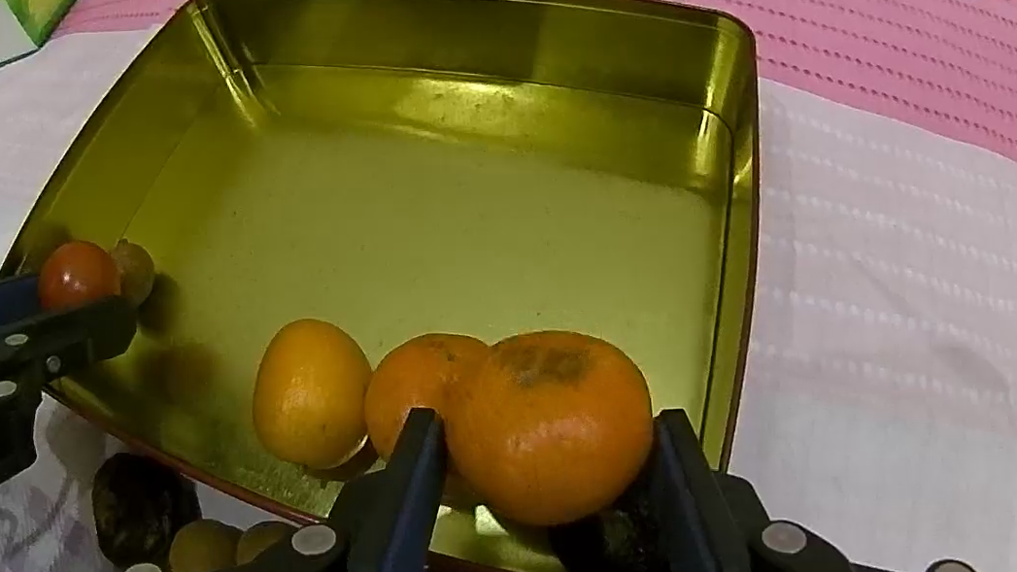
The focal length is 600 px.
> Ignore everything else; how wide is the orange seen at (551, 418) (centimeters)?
Around 3.6 cm
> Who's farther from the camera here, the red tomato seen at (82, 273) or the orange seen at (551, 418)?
The red tomato
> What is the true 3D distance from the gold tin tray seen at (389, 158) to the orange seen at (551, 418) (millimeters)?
Around 151 mm
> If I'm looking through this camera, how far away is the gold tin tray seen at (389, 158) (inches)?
Around 8.7 in
